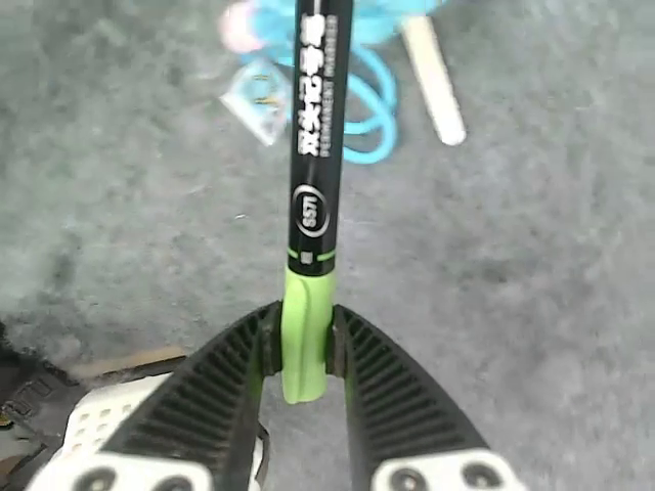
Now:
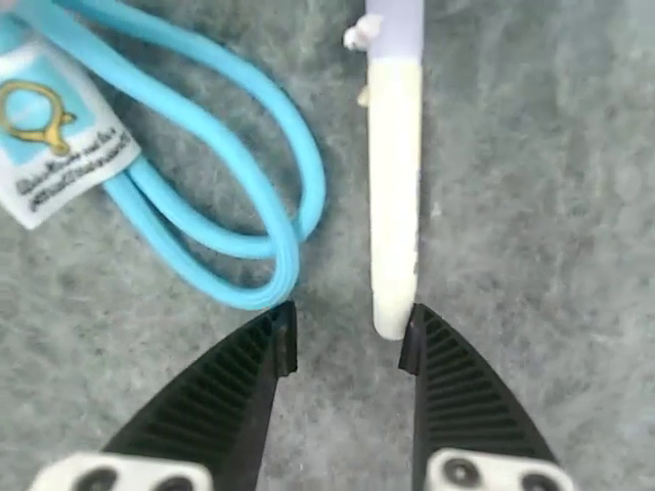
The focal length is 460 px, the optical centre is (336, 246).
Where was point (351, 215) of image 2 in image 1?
[410, 82]
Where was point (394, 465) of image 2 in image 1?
[490, 238]
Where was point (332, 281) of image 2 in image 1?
[412, 126]
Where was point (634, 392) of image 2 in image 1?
[633, 140]
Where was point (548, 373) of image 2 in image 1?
[567, 145]
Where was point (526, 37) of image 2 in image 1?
out of view
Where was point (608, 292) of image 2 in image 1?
[584, 77]
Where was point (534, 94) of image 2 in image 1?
out of view
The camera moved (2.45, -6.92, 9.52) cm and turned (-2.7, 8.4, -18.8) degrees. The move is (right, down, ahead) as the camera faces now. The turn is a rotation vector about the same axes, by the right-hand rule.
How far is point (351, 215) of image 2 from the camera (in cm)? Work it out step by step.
Match in image 1: (410, 82)
Lens distortion: small
With the camera's turn undone = (410, 82) rotated by (2.7, -8.4, 18.8) degrees = (396, 83)
Disparity in y = 83 - 215 = -132 px
Pixels from centre = 83 - 246 = -163 px
Depth = (focal length * move down - pixels from centre * move ahead) / disparity = (460 * (-6.92) - (-163) * 9.52) / (-132) = (-3183.2 - (-1551.76)) / (-132) = -1631.44 / (-132) = 12.4 cm
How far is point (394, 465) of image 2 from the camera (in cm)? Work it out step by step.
Match in image 1: (490, 238)
Lens distortion: small
With the camera's turn undone = (490, 238) rotated by (2.7, -8.4, 18.8) degrees = (417, 255)
Disparity in y = 255 - 465 = -210 px
Pixels from centre = 255 - 246 = 9 px
Depth = (focal length * move down - pixels from centre * move ahead) / disparity = (460 * (-6.92) - 9 * 9.52) / (-210) = (-3183.2 - 85.68) / (-210) = -3268.88 / (-210) = 15.6 cm
